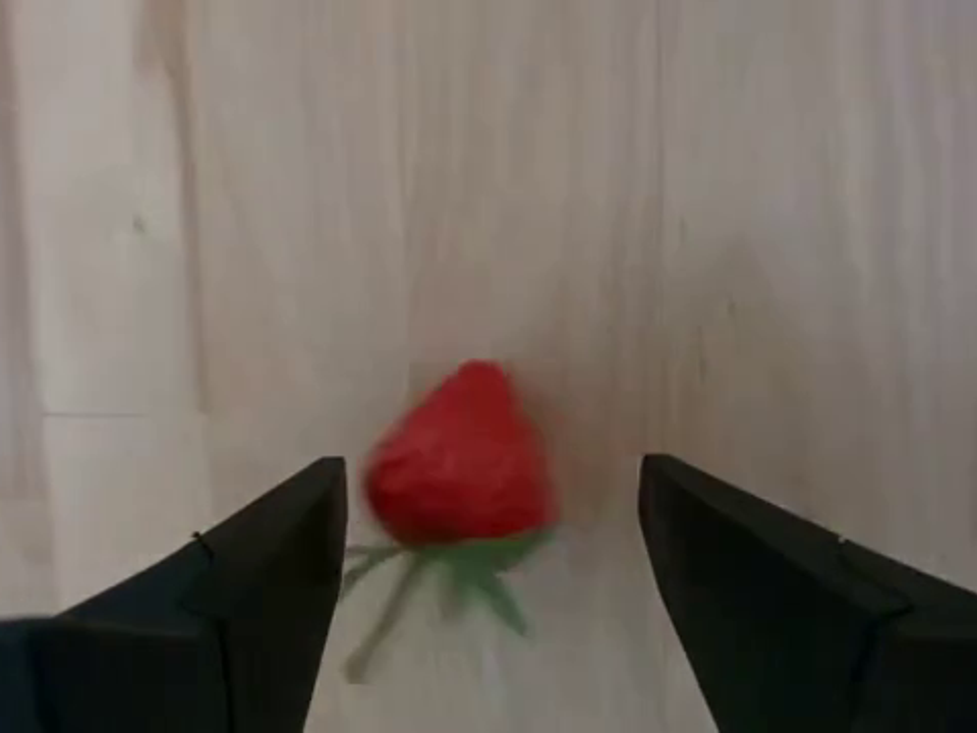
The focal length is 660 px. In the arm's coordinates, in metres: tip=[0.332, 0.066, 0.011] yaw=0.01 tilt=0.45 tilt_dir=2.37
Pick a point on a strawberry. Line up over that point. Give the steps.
Strawberry: pixel (458, 459)
Where the gripper would land: (492, 483)
Error right in the image ≈ -0.005 m
Error up in the image ≈ 0.004 m
Image right, in the arm's axes = (cos(yaw), sin(yaw)) = (cos(0.01), sin(0.01)) = (1.000, 0.010)
Image up, in the arm's axes = (-sin(yaw), cos(yaw)) = (-0.010, 1.000)
Move = error right × image right + error up × image up = -0.005 × (1.000, 0.010) + 0.004 × (-0.010, 1.000) = (-0.005, 0.004) m
New position = tip + move = (0.332, 0.066) + (-0.005, 0.004) = (0.327, 0.070) m
Length of the move = √((-0.005)² + 0.004²) = 0.006 m
Lined up to begin with (within 0.02 m)? 0.006 < 0.02, so yes
